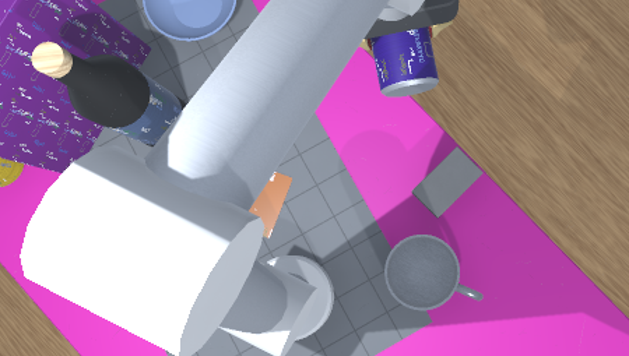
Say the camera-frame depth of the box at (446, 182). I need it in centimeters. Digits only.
90
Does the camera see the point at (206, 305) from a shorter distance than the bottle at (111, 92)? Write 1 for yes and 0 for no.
1
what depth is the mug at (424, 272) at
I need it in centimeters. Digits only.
91
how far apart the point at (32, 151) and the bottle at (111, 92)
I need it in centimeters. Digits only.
17
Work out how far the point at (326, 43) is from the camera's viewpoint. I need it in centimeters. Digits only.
43
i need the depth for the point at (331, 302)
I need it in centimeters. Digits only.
91
